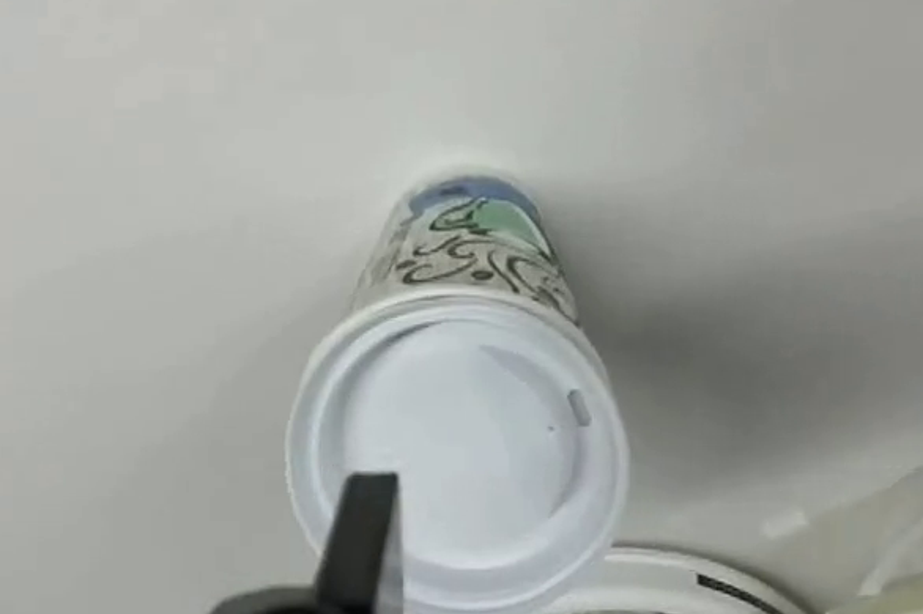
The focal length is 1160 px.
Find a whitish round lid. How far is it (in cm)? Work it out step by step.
Pixel: (452, 394)
Edge pixels: (289, 460), (627, 460)
Apparent size = 627 - 289 = 338 px
Actual size ≈ 9.2 cm
Depth = focal length · actual size / apparent size = 1160 · 9.2 / 338 = 31.6 cm
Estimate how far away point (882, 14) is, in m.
0.378
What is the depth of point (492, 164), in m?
0.408
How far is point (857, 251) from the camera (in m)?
0.427
